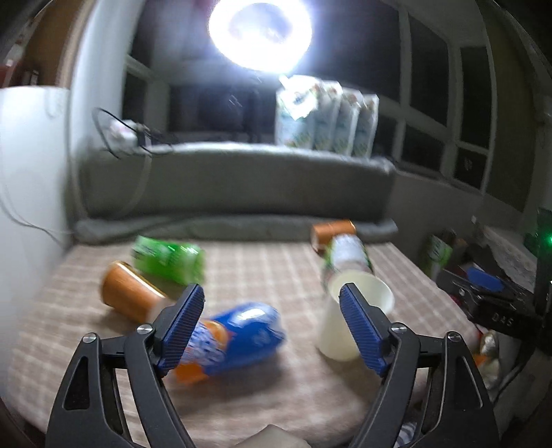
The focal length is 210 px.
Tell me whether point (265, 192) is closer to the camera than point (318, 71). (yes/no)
Yes.

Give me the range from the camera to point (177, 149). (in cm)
39.1 cm.

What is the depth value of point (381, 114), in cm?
115.6 cm.

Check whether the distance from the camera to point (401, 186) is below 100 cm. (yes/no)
Yes.

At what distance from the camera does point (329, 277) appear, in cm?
29.8 cm.

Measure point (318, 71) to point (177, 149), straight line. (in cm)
108.8 cm.

